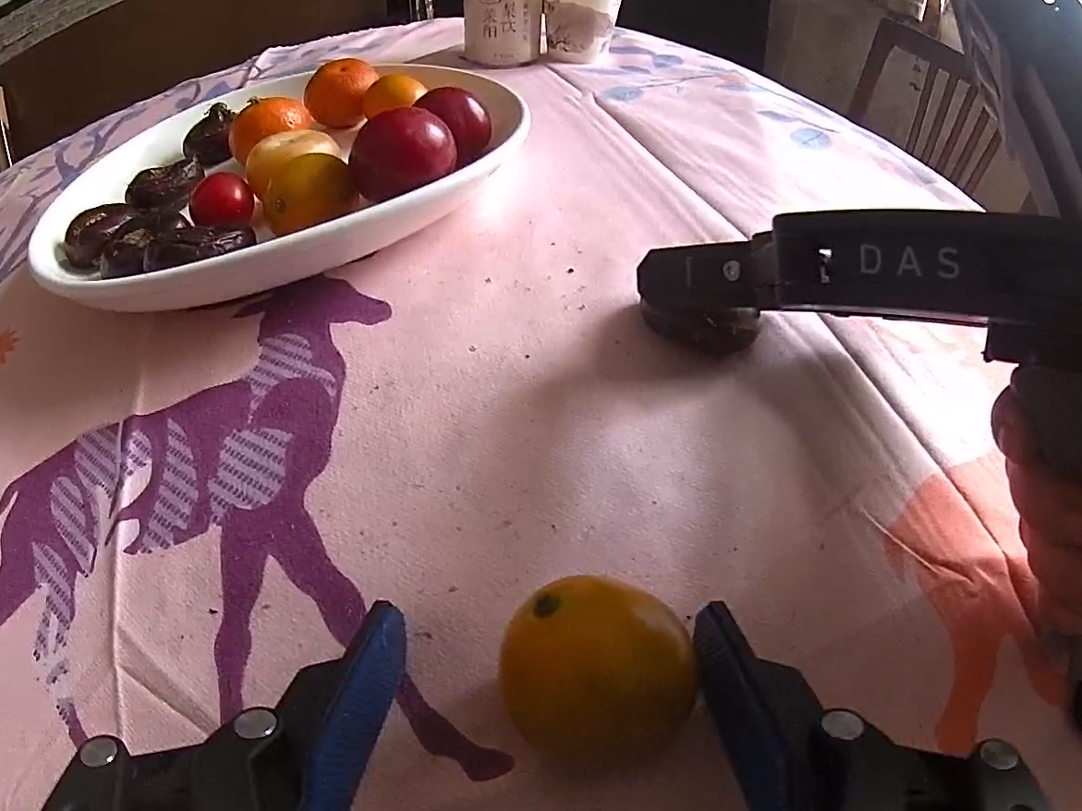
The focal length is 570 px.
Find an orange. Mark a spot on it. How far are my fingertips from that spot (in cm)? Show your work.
Where the fingertips would meet: at (549, 621), depth ≈ 13.1 cm
Orange: at (597, 667), depth ≈ 9.4 cm
Forward = object depth - fingertip depth = 9.4 - 13.1 = -3.7 cm
Right of the fingertips ≈ 0.8 cm
Down from the fingertips ≈ -0.1 cm
Total distance = sqrt(forward^2 + right^2 + down^2) = sqrt((-3.7)^2 + 0.8^2 + (-0.1)^2) = 3.8 cm
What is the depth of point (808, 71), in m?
1.125
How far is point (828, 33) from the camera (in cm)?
100.5
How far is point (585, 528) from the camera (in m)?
0.140
